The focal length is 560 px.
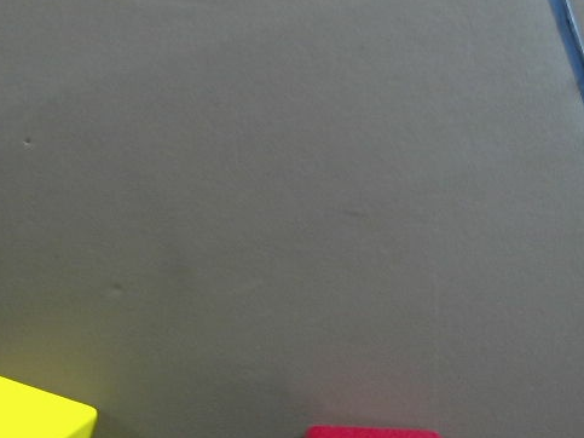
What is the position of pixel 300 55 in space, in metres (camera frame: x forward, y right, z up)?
(0.215, 0.003, 0.062)

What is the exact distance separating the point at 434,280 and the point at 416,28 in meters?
0.097

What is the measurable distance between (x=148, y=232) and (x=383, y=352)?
0.098 metres

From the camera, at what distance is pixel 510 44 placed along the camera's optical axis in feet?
0.705

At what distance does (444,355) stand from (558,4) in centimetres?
14.3

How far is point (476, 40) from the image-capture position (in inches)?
8.47

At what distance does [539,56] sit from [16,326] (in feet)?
0.725

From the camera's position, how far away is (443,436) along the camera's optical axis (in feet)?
0.669

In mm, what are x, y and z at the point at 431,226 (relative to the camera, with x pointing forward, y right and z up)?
(210, 52, -3)

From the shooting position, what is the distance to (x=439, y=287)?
0.683 ft

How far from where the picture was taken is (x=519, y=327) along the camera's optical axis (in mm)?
207

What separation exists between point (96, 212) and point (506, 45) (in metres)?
0.168

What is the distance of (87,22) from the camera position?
21.6 centimetres

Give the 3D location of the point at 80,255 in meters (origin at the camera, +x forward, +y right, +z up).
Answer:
(0.210, -0.078, -0.014)

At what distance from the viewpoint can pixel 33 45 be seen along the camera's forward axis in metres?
0.216

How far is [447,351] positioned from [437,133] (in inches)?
3.22

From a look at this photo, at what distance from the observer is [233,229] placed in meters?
0.210

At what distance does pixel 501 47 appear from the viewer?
0.215 m
